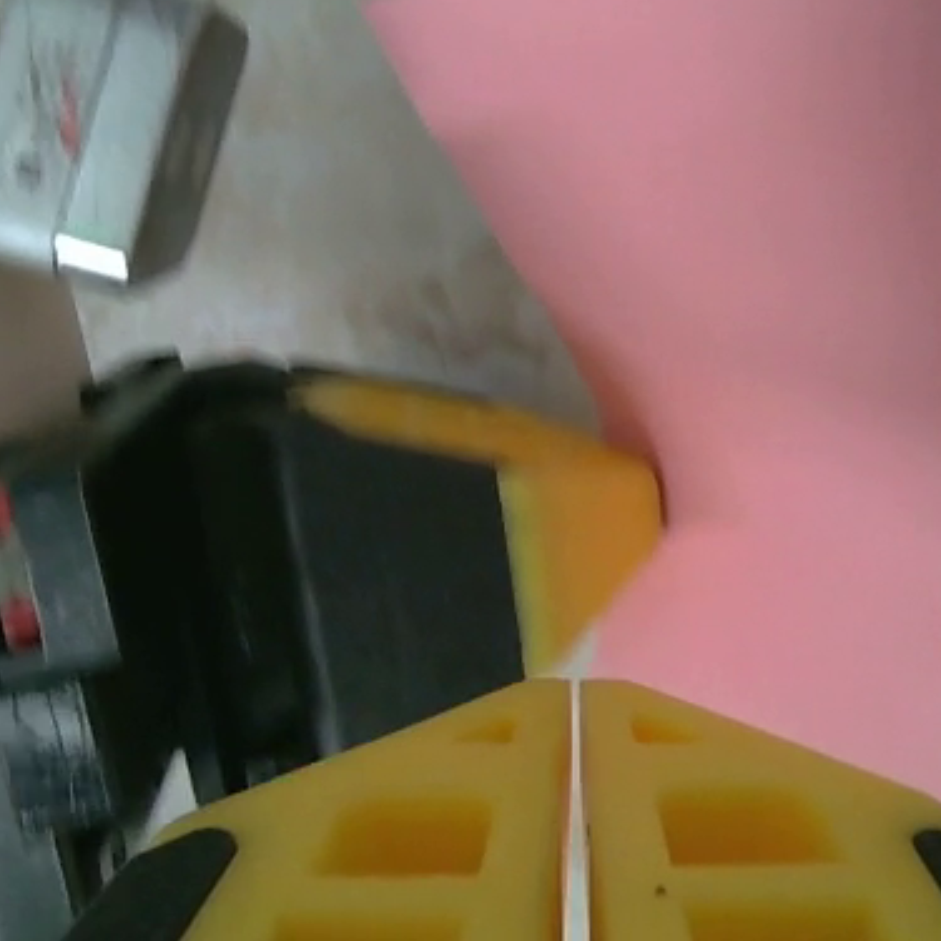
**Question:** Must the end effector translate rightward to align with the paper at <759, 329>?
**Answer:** Yes.

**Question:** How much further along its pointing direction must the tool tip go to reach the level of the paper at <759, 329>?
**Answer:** 3.0 in more.

